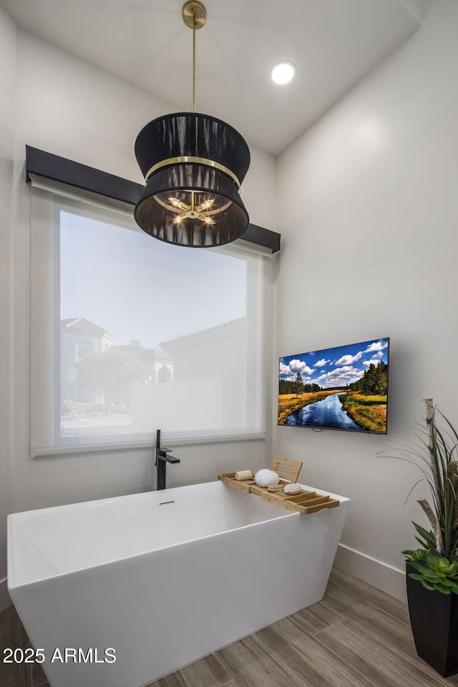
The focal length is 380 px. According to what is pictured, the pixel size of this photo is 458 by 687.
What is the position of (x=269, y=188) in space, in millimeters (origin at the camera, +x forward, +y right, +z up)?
(3264, 351, 1345)

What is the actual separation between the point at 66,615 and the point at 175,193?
5.52ft

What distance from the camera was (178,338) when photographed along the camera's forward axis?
8.95 feet

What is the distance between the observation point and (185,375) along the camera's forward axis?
2750mm

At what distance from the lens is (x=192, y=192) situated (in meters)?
1.70

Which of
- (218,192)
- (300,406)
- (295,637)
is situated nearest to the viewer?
(218,192)

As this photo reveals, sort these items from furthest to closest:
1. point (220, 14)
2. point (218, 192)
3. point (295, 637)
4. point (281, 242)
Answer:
point (281, 242)
point (220, 14)
point (295, 637)
point (218, 192)

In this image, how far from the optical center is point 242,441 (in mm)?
2977

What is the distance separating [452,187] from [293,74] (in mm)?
1318

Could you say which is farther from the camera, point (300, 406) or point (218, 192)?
point (300, 406)

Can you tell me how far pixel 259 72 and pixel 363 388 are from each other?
7.04 feet

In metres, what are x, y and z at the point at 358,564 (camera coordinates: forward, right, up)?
(2.33, 0.80, -1.37)

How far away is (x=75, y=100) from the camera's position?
238 centimetres

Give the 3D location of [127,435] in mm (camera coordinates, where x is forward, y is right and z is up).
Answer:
(2449, -664, -599)

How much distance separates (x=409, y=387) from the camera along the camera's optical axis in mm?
2098

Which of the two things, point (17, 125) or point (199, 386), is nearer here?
point (17, 125)

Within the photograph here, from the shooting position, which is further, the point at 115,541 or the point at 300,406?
the point at 300,406

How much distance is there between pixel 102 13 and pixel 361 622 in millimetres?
3527

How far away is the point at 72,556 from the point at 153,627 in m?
0.67

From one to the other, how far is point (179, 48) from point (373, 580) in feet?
11.2

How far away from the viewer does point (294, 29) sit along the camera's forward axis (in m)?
2.18

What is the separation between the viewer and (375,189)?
2.38 meters

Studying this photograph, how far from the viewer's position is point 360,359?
226 cm
